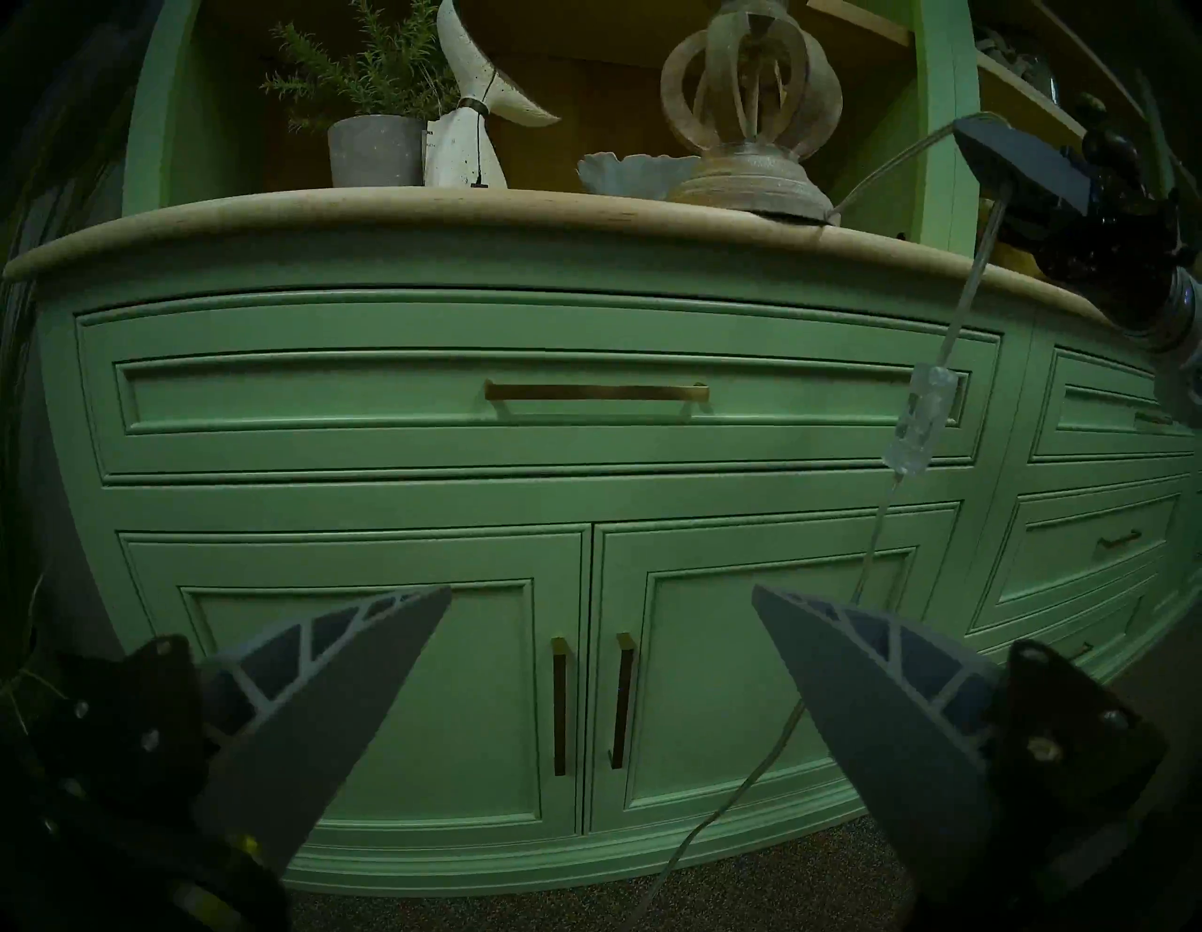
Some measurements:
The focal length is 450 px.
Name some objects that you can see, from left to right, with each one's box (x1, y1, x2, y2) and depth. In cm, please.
1. green wooden cabinet: [121, 527, 589, 848], 44.4 cm
2. potted green plant: [262, 0, 458, 186], 41.1 cm
3. white bird figurine: [424, 0, 559, 188], 39.5 cm
4. light blue scalloped bowl: [578, 152, 701, 200], 45.0 cm
5. green wooden cabinet: [589, 507, 955, 831], 46.9 cm
6. wooden lamp base: [668, 142, 832, 223], 29.2 cm

